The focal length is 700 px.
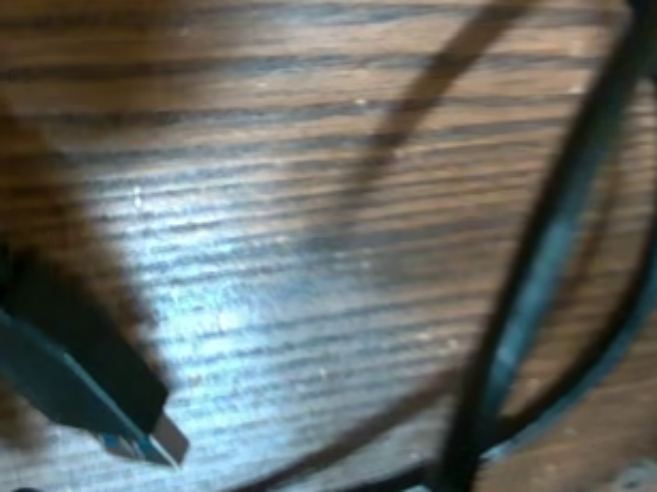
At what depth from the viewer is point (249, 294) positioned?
98 millimetres

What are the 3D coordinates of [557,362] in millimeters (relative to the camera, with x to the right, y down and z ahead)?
(41, 21, 122)

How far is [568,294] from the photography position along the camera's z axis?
11.5 centimetres

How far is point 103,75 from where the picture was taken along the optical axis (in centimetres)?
7.8

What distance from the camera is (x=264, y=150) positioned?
0.088 metres

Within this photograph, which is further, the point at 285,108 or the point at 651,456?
the point at 651,456

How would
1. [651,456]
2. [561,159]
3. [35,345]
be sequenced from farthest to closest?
1. [651,456]
2. [561,159]
3. [35,345]

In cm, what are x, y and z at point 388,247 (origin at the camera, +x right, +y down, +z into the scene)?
(0.9, 0.0, 10.0)

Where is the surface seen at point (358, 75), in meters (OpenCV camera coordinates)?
(0.004, -0.021, 0.087)

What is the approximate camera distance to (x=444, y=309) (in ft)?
0.358

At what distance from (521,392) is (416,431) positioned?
0.067 feet

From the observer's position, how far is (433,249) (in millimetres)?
103

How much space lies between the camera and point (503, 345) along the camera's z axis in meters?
0.116

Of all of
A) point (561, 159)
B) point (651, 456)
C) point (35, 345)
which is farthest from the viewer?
point (651, 456)

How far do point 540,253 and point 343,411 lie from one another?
41 millimetres

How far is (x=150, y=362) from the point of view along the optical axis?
3.88 inches

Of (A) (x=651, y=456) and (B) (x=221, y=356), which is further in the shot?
(A) (x=651, y=456)

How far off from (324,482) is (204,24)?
0.080 m

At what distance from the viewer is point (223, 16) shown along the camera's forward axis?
79 millimetres

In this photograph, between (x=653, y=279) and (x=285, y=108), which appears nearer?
(x=285, y=108)

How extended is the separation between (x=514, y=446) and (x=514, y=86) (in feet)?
0.233

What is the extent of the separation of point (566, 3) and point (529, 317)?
1.95 inches
